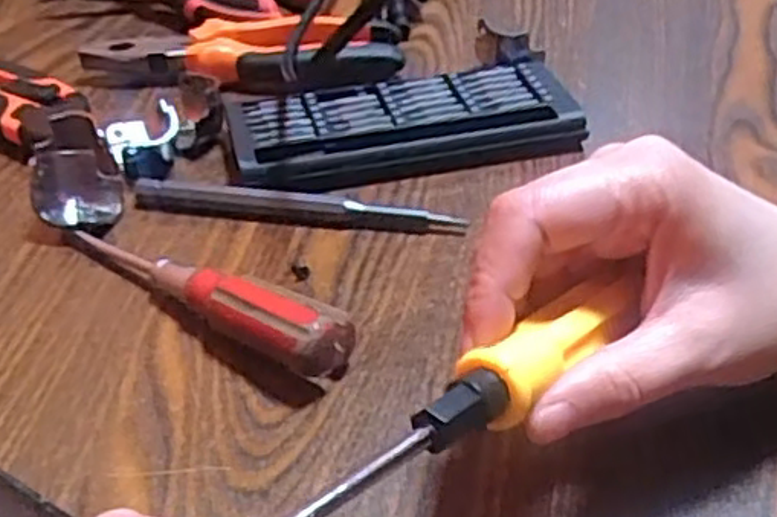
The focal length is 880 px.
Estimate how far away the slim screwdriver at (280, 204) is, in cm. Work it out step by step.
Edge pixels: (133, 195), (468, 224)
Actual span parallel to the image plane ≈ 13.9 cm
Span in the image = √((468 - 133)² + (224 - 195)²) = 336 px
Depth = focal length × actual span / span in the image = 880 × 13.9 / 336 = 36.4 cm
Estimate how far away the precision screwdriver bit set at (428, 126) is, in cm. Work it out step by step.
Edge pixels: (226, 156), (583, 110)
Actual span parallel to the image plane ≈ 16.8 cm
Span in the image = √((583 - 226)² + (156 - 110)²) = 360 px
Depth = focal length × actual span / span in the image = 880 × 16.8 / 360 = 41.1 cm
